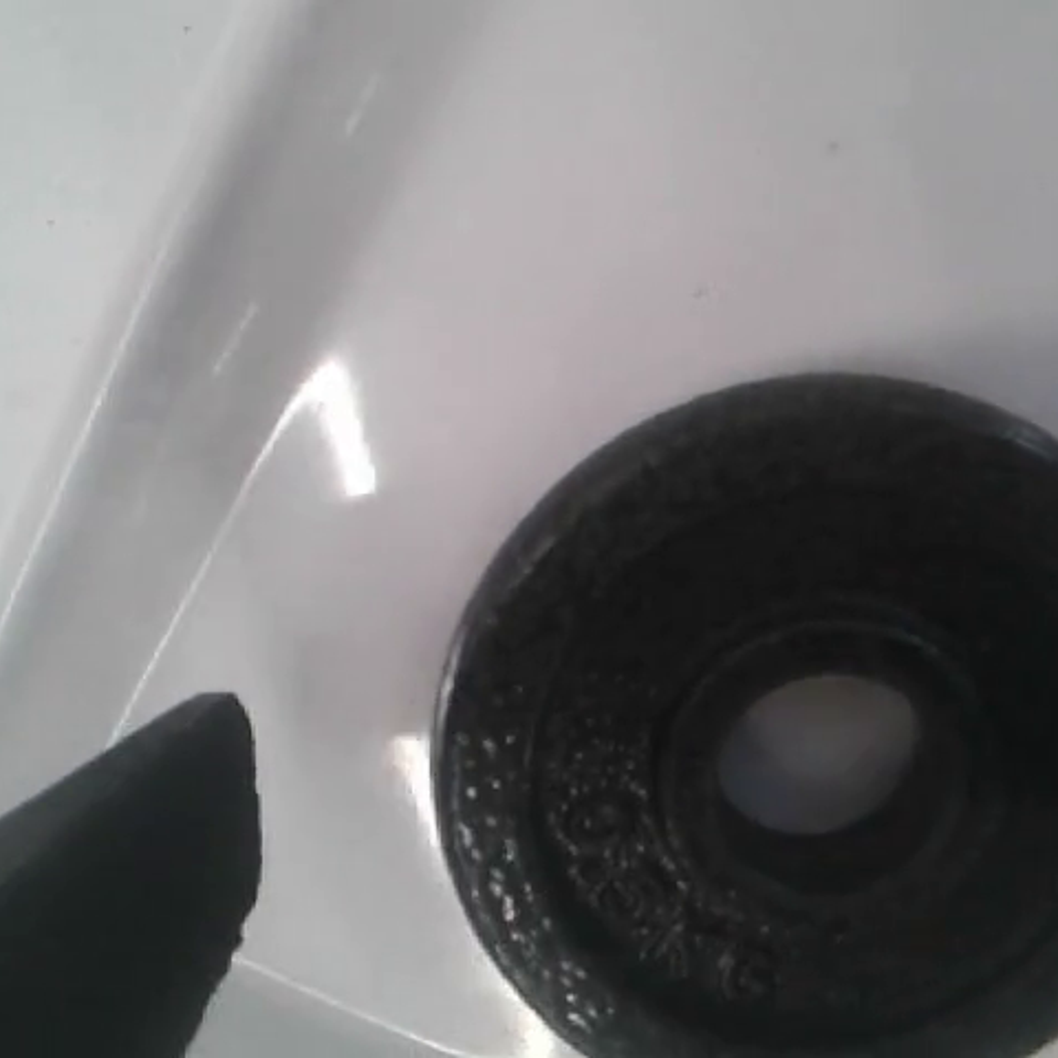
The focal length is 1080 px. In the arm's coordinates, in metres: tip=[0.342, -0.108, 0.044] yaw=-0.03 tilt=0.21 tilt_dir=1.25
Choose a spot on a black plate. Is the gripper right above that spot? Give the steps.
Black plate: pixel (622, 730)
Going straight down, the gripper lands at: (670, 742)
Offset right in the picture ≈ -0.005 m
Offset up in the picture ≈ 0.002 m
Picture right, in the arm's axes = (cos(yaw), sin(yaw)) = (cos(-0.03), sin(-0.03)) = (1.000, -0.030)
Picture up, in the arm's axes = (-sin(yaw), cos(yaw)) = (0.030, 1.000)
Move = offset right · picture right + offset up · picture up = -0.005 · (1.000, -0.030) + 0.002 · (0.030, 1.000) = (-0.005, 0.002) m
Goal = tip + move = (0.342, -0.108) + (-0.005, 0.002) = (0.337, -0.106) m
Distance to move = √((-0.005)² + 0.002²) = 0.005 m
Lined up (within 0.02 m)? 0.005 < 0.02, so yes
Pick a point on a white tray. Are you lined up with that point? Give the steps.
White tray: pixel (622, 221)
Going straight down, the gripper lands at: (670, 742)
Offset right in the picture ≈ -0.005 m
Offset up in the picture ≈ 0.061 m
Picture right, in the arm's axes = (cos(yaw), sin(yaw)) = (cos(-0.03), sin(-0.03)) = (1.000, -0.030)
Picture up, in the arm's axes = (-sin(yaw), cos(yaw)) = (0.030, 1.000)
Move = offset right · picture right + offset up · picture up = -0.005 · (1.000, -0.030) + 0.061 · (0.030, 1.000) = (-0.003, 0.061) m
Goal = tip + move = (0.342, -0.108) + (-0.003, 0.061) = (0.339, -0.047) m
Distance to move = √((-0.003)² + 0.061²) = 0.061 m
Lined up (within 0.02 m)? 0.061 ≥ 0.02, so no
